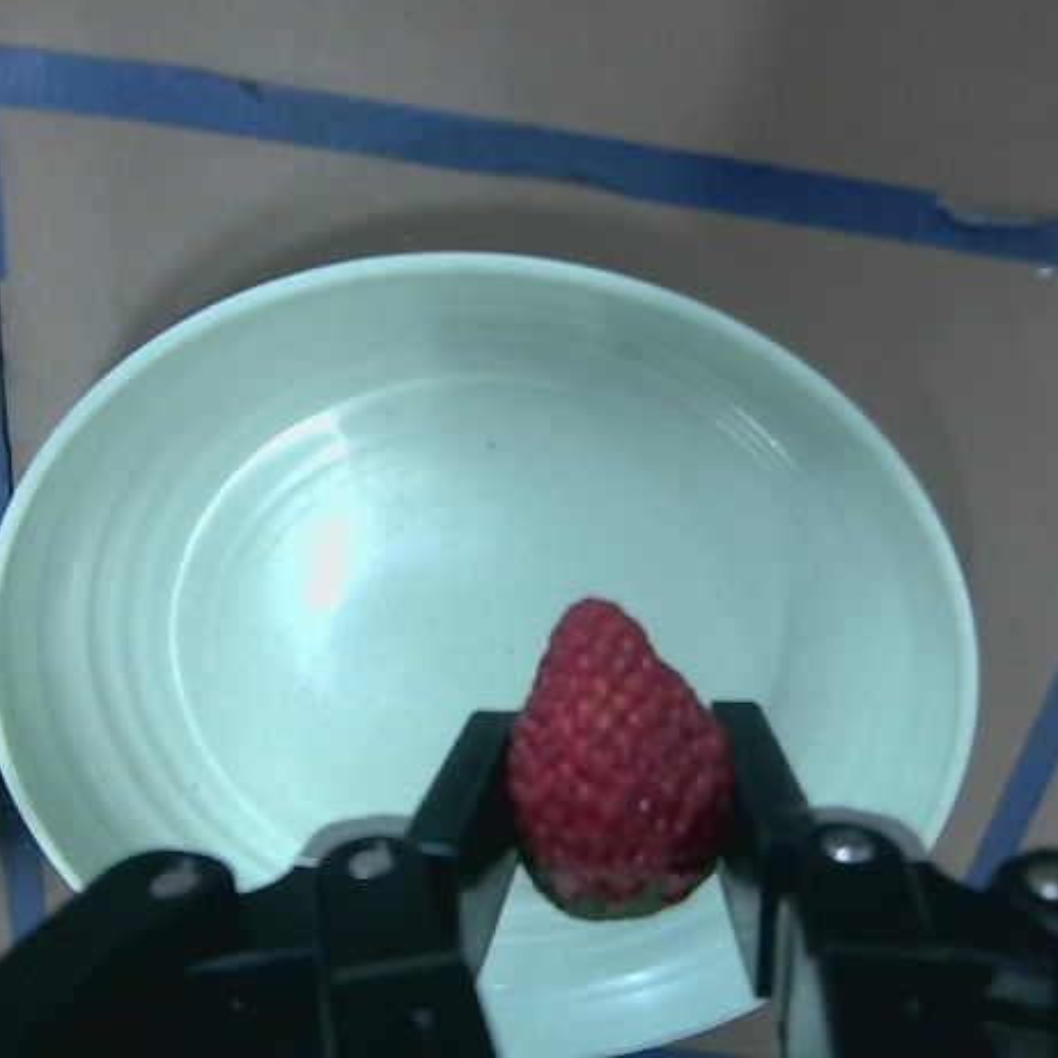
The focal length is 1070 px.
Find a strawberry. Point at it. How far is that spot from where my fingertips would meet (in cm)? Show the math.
Where the fingertips would meet: at (609, 764), depth ~ 15.9 cm
Strawberry: at (618, 753), depth ~ 13.4 cm
Forward = object depth - fingertip depth = 13.4 - 15.9 = -2.5 cm
Right of the fingertips ~ -0.1 cm
Down from the fingertips ~ -0.7 cm
Total distance = sqrt(forward**2 + right**2 + down**2) = sqrt((-2.5)**2 + (-0.1)**2 + (-0.7)**2) = 2.6 cm
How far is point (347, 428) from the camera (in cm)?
20.2
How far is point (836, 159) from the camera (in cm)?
19.0
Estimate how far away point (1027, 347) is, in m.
0.204
